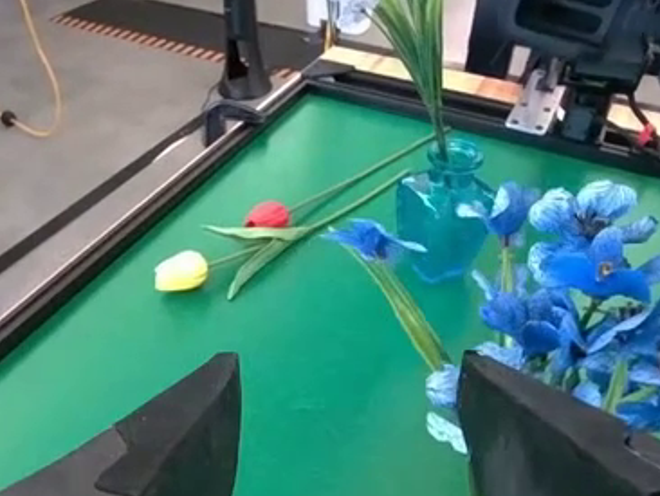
> Across the image, toward the yellow bud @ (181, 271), which way does the blue vase need to go? Left or right?
left
> Going by the picture alone, is the blue vase up or down from the yellow bud? One word.
up
> Determine whether a 9.1 in forward translation of the gripper leaves the fingertips short of the point level with the blue vase. Yes or no?
Yes.
